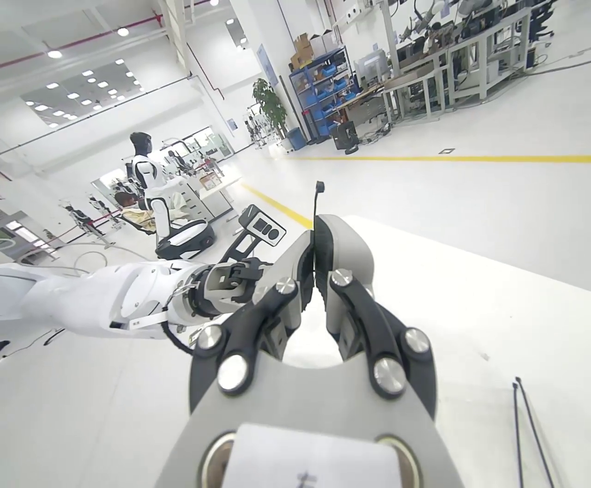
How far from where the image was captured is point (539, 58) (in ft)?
10.454

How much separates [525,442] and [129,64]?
25.046 ft

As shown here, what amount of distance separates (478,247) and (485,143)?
1.454m

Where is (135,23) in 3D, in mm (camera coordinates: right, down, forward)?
(-3953, -4551, 4543)

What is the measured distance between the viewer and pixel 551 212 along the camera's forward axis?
1194mm

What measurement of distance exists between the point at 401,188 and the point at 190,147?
19.023ft

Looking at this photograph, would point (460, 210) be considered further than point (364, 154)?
No

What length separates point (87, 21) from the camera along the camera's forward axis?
3939 mm

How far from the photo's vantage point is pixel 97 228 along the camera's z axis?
4958 mm

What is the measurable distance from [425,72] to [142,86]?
6.273 meters

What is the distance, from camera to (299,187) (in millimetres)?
3171

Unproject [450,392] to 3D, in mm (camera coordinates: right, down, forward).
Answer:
(188, 224, 282)

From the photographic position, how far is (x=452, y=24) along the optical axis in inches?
110.96

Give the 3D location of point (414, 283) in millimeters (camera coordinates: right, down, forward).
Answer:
(215, 117, 436)

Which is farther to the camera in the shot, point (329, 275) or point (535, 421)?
point (535, 421)

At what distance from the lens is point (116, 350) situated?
1.810 meters

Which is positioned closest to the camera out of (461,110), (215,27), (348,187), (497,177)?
(497,177)

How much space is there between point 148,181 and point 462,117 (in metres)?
4.014

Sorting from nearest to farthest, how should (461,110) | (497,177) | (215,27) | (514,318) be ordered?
(514,318) < (497,177) < (461,110) < (215,27)

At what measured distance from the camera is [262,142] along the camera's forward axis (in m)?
6.002

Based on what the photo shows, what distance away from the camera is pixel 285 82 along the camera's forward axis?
430.7 cm

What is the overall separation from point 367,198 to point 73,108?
6790 mm

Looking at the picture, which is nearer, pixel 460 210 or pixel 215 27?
pixel 460 210
